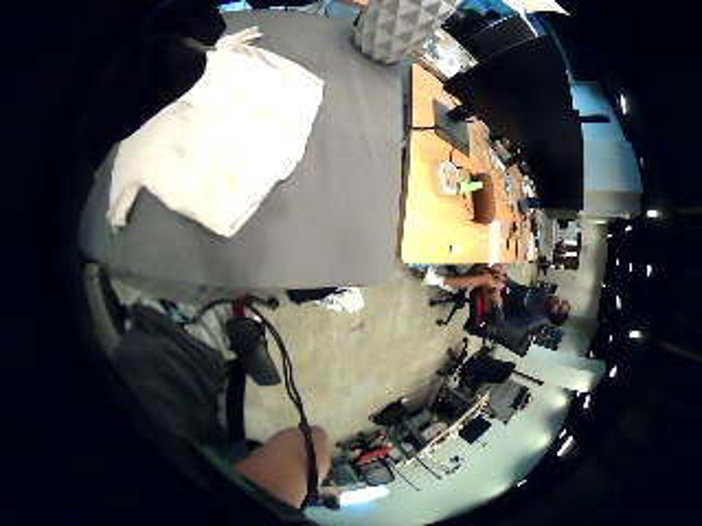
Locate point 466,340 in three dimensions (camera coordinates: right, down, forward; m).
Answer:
(1.782, 1.621, 2.127)

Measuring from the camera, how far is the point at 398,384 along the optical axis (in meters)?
1.703

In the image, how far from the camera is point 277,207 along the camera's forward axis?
27.8 centimetres

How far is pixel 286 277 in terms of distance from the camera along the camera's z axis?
293 mm

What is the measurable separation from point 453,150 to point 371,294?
1.298 meters

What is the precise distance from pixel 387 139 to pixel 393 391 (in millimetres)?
2612

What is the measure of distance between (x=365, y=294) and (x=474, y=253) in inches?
40.60

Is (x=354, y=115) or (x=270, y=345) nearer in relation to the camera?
(x=354, y=115)

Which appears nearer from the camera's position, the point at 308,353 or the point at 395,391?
the point at 308,353

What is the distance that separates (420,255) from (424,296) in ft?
5.002

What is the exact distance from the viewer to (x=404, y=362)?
171.4 cm

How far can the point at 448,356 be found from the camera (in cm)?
208.7

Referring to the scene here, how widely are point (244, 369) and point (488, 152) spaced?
142.4 cm

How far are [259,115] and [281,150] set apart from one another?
3.00 inches

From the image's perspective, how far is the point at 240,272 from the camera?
257mm

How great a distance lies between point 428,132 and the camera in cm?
49.4

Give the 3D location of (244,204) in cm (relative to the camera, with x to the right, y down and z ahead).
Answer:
(-17.4, -5.5, 23.7)

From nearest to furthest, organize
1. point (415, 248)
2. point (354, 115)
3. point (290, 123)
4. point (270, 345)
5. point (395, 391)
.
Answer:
point (290, 123)
point (354, 115)
point (415, 248)
point (270, 345)
point (395, 391)

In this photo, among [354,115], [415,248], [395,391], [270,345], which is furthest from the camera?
[395,391]

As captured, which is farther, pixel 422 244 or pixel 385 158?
pixel 422 244

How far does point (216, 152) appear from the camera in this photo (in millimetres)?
189

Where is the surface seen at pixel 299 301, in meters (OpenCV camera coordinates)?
(-0.384, 0.433, 1.112)

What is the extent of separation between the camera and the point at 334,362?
4.492ft
